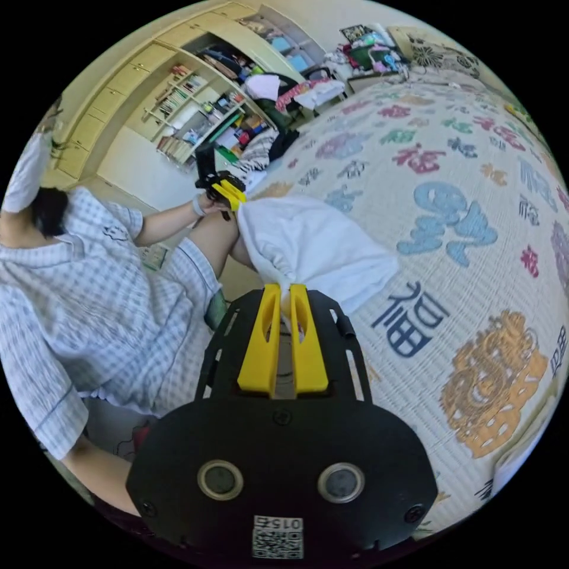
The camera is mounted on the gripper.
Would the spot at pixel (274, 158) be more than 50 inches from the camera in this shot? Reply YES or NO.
NO

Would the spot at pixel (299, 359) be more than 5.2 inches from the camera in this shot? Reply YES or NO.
NO

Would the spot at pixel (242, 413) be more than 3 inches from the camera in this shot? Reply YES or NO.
NO

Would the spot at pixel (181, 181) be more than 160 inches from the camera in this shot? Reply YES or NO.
NO

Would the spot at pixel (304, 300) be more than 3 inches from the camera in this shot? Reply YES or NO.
YES

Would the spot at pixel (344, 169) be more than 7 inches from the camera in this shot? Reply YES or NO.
YES

